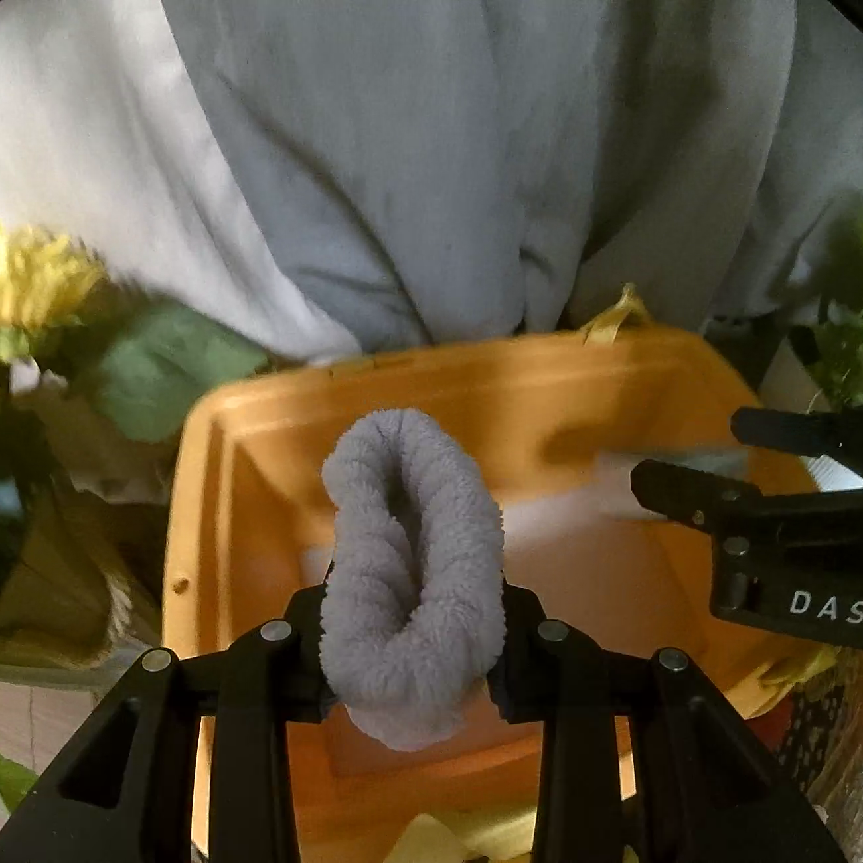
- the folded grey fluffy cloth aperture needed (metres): 0.04
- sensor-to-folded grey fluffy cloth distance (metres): 0.09
